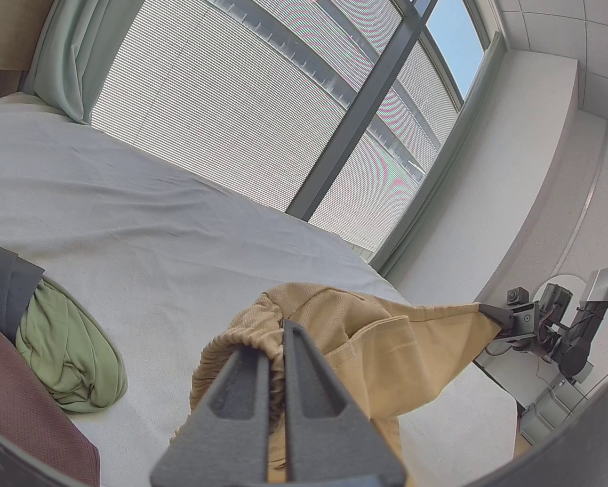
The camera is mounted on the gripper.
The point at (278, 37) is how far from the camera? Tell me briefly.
I'd estimate 94.9 cm.
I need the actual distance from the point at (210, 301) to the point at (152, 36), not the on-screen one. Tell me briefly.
About 107.0 cm apart.
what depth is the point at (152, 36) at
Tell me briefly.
Estimated at 65.2 cm.
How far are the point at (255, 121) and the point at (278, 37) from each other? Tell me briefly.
Roughly 46.5 cm in a straight line.
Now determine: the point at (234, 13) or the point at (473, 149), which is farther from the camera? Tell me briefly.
The point at (473, 149) lies farther out.
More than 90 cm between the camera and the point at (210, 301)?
no
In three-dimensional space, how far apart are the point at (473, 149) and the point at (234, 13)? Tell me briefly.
It's about 217.1 cm.
